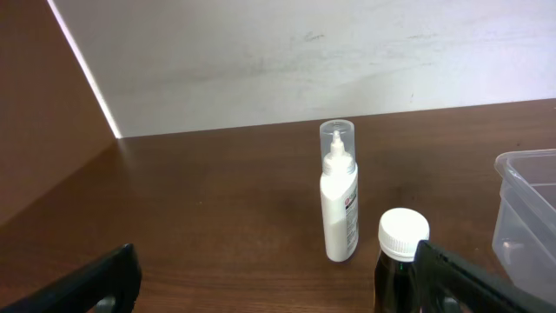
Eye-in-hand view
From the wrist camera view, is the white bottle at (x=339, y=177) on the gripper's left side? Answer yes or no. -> no
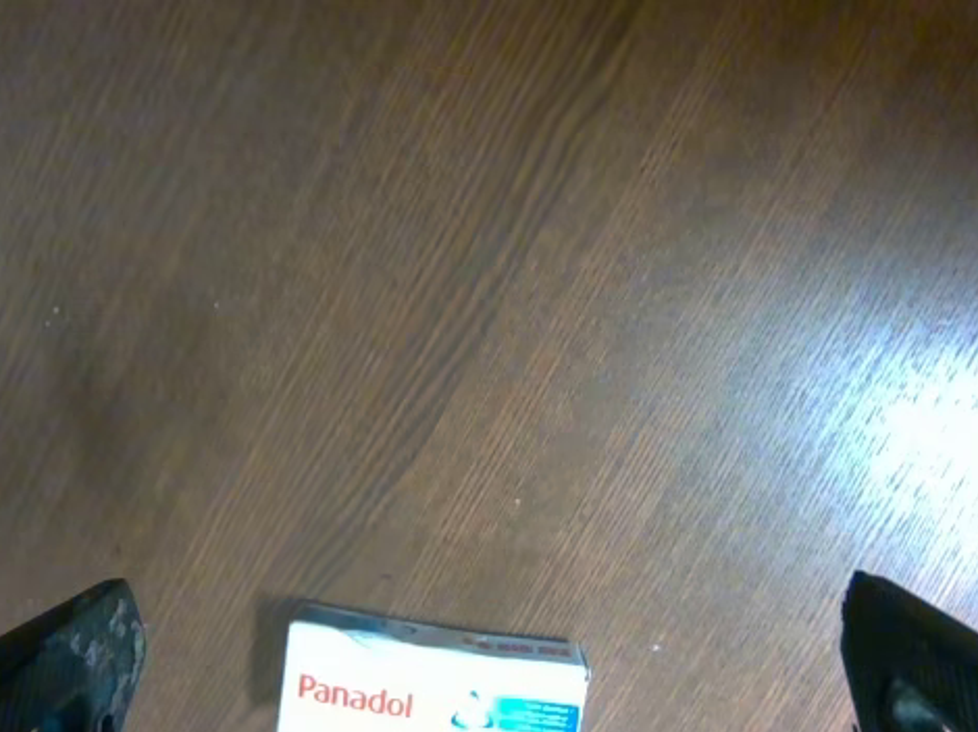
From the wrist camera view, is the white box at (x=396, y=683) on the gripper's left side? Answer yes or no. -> yes
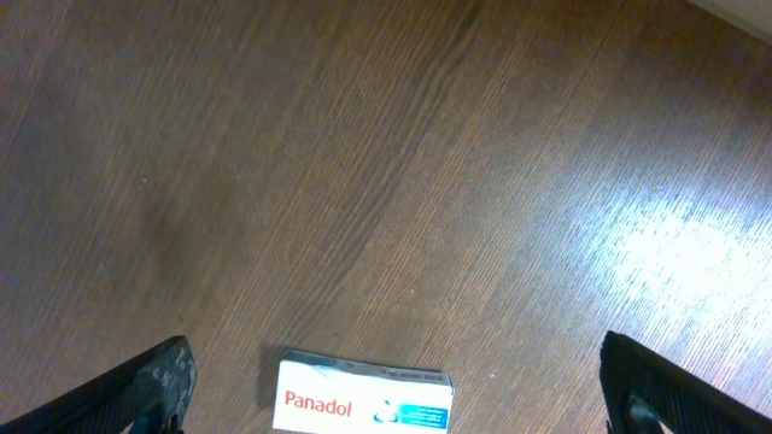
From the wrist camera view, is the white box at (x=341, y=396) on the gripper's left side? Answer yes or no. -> yes
